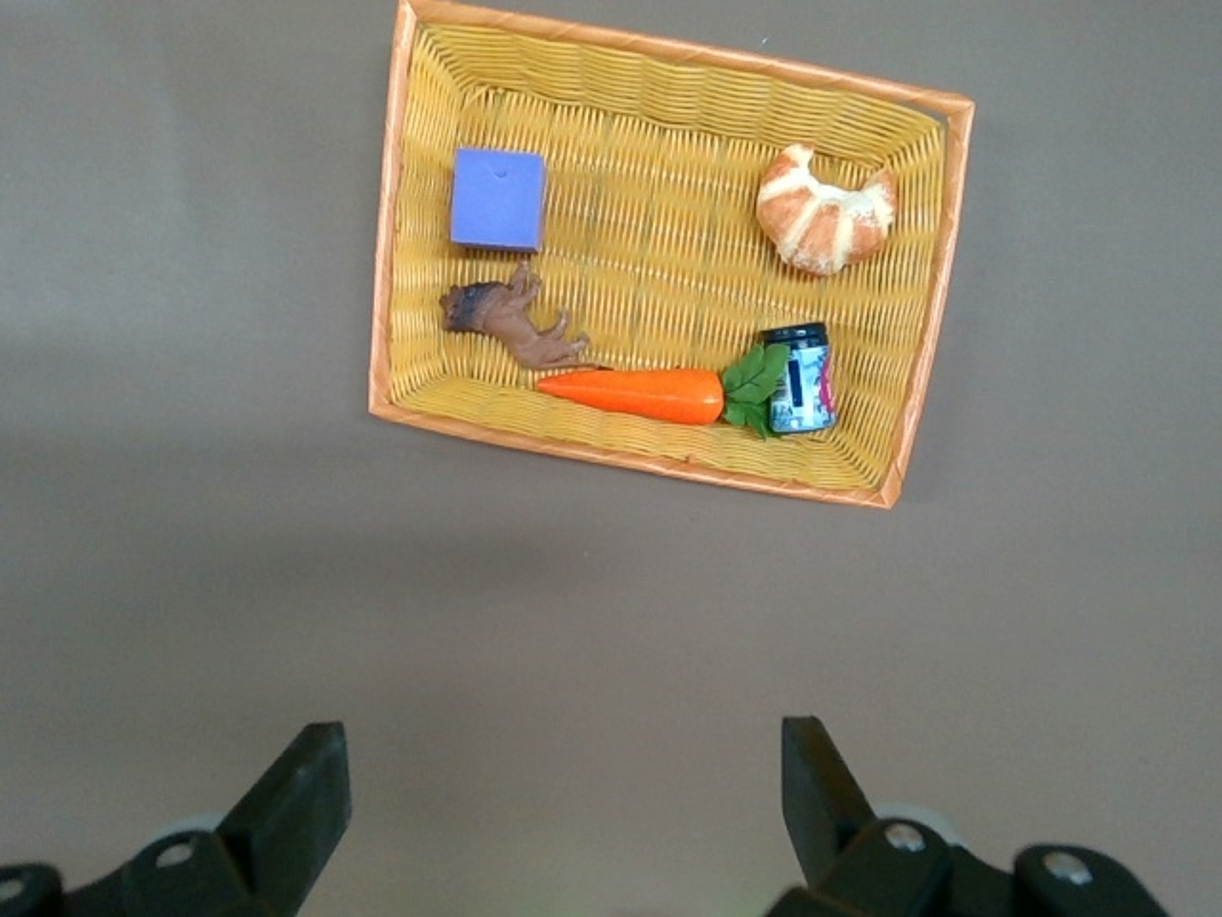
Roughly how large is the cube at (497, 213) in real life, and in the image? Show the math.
Physical size ≈ 6.3 cm
Edge pixels: (495, 247), (501, 151)
Apparent size = sqrt((501 - 495)^2 + (247 - 151)^2) = 96 px
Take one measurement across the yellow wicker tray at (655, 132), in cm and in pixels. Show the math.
Physical size ≈ 39.2 cm
Edge pixels: (380, 208), (943, 304)
Apparent size = sqrt((943 - 380)^2 + (304 - 208)^2) = 571 px
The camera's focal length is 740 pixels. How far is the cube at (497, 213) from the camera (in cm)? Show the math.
Depth = focal length * physical size / apparent size = 740 * 6.3 / 96 = 48.6 cm
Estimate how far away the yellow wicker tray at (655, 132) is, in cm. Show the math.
Depth = focal length * physical size / apparent size = 740 * 39.2 / 571 = 50.8 cm
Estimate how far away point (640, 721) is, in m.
0.629
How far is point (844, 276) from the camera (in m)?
0.561
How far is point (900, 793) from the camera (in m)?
0.635
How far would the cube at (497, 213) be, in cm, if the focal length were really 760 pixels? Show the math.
Depth = focal length * physical size / apparent size = 760 * 6.3 / 96 = 49.9 cm
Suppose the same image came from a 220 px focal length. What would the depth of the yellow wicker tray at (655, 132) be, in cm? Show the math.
Depth = focal length * physical size / apparent size = 220 * 39.2 / 571 = 15.1 cm
